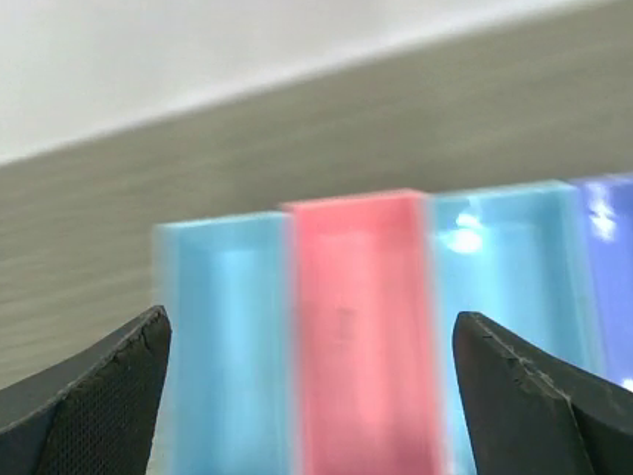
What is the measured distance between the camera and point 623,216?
0.346 metres

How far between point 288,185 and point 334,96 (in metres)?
0.072

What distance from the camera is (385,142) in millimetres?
397

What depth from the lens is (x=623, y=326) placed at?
33.4 cm

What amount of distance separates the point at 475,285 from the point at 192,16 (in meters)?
0.232

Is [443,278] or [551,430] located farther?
[443,278]

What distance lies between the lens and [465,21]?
15.30 inches

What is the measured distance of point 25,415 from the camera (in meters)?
0.082

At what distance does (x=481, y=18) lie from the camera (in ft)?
1.278

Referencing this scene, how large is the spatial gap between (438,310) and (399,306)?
0.025 m

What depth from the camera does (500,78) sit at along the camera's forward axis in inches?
15.30

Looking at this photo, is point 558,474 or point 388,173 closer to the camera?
point 558,474

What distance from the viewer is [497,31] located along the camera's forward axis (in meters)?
0.396

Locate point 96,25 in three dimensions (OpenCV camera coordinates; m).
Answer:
(-0.123, -0.118, 0.328)

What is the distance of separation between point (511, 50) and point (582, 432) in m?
0.362

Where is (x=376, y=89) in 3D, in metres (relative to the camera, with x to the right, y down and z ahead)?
(0.043, -0.104, 0.408)

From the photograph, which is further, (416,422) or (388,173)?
(388,173)

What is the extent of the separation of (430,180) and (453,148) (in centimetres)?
2.7

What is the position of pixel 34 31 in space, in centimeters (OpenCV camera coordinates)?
(-15.5, -11.3, 32.3)

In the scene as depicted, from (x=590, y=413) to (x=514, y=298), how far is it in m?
0.282

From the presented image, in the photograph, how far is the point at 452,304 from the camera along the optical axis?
359 mm

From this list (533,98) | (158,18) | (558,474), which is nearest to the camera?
(558,474)

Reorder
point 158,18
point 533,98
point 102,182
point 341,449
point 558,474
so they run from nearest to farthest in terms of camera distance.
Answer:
point 558,474 → point 158,18 → point 341,449 → point 533,98 → point 102,182
